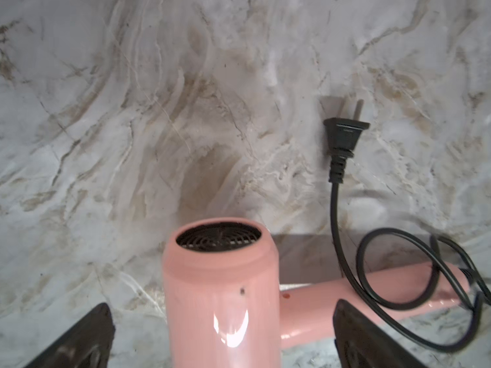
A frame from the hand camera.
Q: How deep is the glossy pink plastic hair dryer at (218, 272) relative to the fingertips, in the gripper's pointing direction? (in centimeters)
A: 2.0 centimeters
